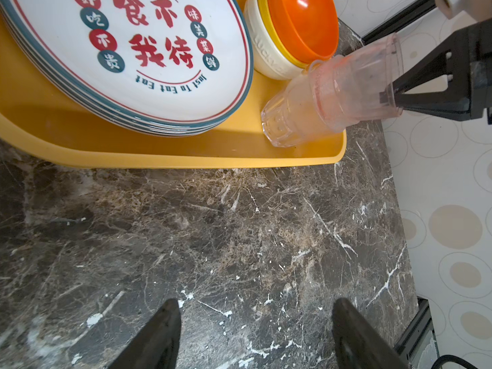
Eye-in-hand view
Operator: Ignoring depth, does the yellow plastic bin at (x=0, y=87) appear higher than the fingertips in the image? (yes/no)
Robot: Yes.
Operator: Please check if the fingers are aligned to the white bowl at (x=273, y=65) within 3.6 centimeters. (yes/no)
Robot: no
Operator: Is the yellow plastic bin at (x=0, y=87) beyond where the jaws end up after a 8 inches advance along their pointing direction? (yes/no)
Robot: no
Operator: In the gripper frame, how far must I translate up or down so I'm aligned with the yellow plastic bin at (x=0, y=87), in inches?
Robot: The gripper should go 2.9 inches up.
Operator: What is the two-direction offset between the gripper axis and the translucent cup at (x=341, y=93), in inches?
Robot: Move the gripper 3.7 inches right and 2.4 inches up.
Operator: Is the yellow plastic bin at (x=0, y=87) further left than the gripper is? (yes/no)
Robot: yes
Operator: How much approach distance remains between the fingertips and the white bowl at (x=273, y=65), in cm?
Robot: Roughly 24.9 centimeters ahead of the tips.
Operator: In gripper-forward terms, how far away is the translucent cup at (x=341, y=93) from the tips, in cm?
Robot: Roughly 19.1 centimeters ahead of the tips.
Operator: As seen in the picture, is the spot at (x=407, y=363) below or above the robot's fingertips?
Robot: In the picture, the spot at (x=407, y=363) is below the robot's fingertips.
